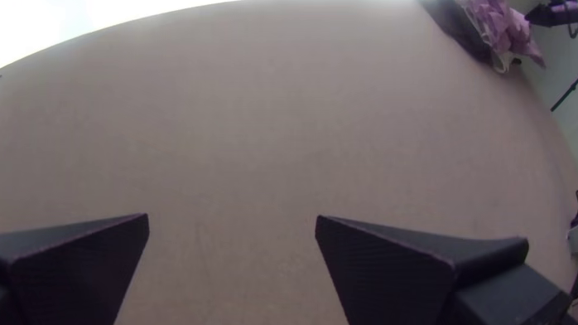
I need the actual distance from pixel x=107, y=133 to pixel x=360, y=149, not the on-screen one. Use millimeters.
284
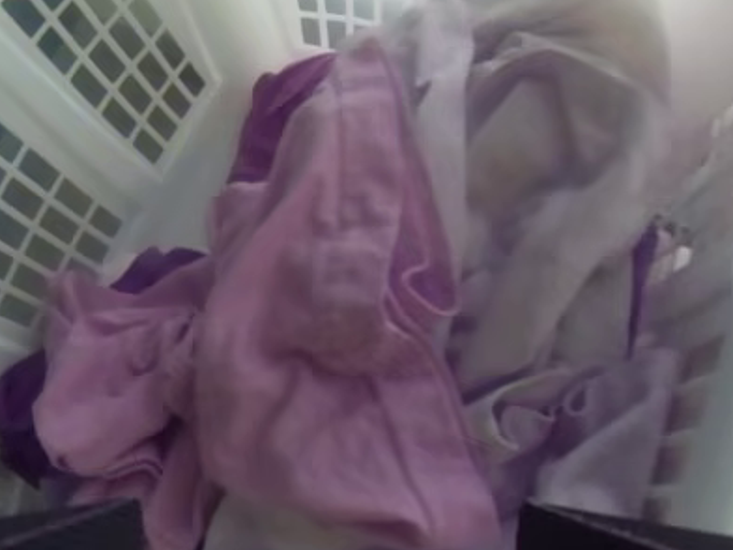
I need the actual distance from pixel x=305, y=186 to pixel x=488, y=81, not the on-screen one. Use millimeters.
108
